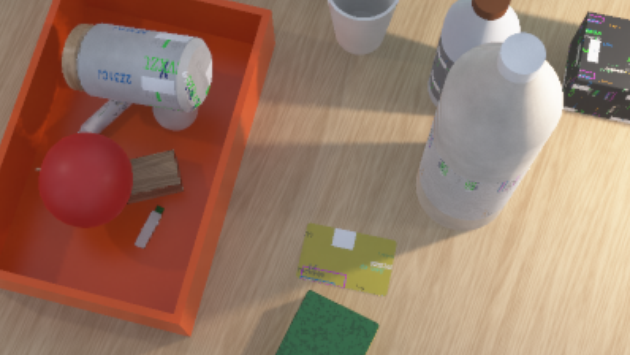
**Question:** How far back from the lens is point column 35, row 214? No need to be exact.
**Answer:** ~964 millimetres

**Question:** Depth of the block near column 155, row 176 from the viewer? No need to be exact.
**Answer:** ~946 millimetres

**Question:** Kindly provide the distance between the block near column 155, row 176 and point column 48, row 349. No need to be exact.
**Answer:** ~185 millimetres

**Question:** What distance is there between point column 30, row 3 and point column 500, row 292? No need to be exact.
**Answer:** ~545 millimetres

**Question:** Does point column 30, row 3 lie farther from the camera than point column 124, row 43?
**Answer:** yep

